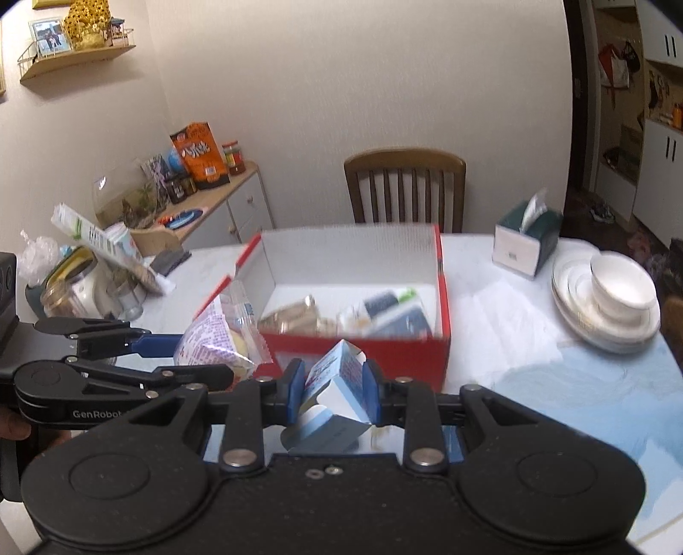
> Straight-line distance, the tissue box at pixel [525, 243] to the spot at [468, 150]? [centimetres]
78.6 centimetres.
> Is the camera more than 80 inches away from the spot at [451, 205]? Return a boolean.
False
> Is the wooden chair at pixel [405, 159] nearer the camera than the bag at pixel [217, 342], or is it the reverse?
The bag.
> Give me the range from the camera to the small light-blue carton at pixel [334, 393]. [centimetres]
11.5 centimetres.
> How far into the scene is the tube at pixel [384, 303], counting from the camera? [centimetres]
38.3 centimetres.
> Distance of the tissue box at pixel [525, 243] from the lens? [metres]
0.438 metres.
